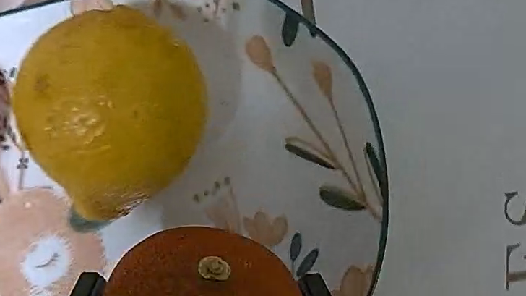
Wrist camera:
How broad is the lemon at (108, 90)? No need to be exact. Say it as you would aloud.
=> fifty-six millimetres
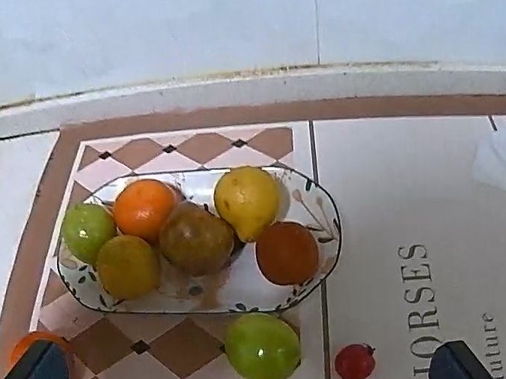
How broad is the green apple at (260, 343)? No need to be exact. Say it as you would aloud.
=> sixty-two millimetres
